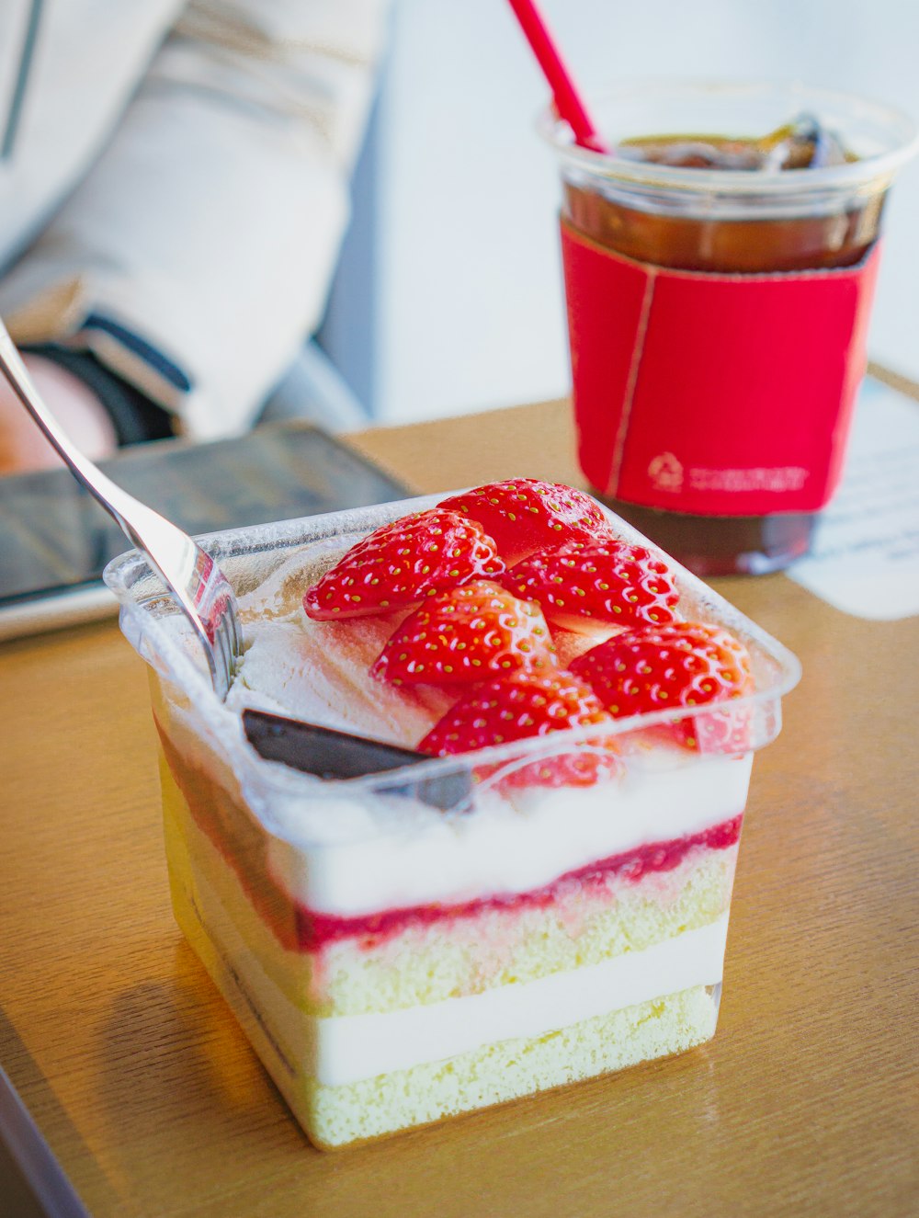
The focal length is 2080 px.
How wide do my fingers need to spread to hold the clear plastic container near column 431, row 891?
0.103 m
How long is the sliced strawberry near column 403, row 566 from one end to the other?
0.037 m
What depth does the camera see the sliced strawberry near column 403, row 566 at?
0.395 m
What's the depth of the clear plastic container near column 431, row 891 in this frame?
0.353 m
